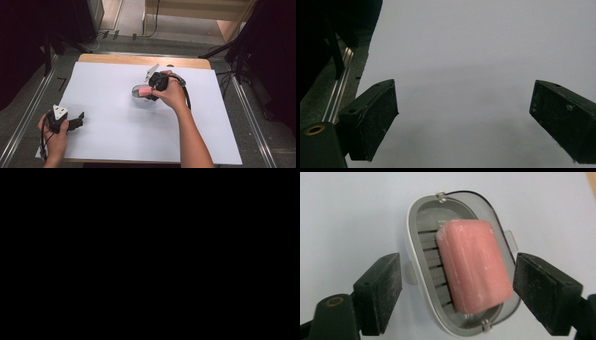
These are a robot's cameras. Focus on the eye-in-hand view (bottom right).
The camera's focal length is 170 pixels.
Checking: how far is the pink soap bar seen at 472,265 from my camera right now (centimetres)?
13.6 centimetres
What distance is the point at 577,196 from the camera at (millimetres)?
237 millimetres
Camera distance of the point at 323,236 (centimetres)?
18.3 centimetres
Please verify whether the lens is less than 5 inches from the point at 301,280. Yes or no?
No
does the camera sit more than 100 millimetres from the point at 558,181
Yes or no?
Yes
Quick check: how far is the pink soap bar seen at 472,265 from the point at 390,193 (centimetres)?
13.9 centimetres
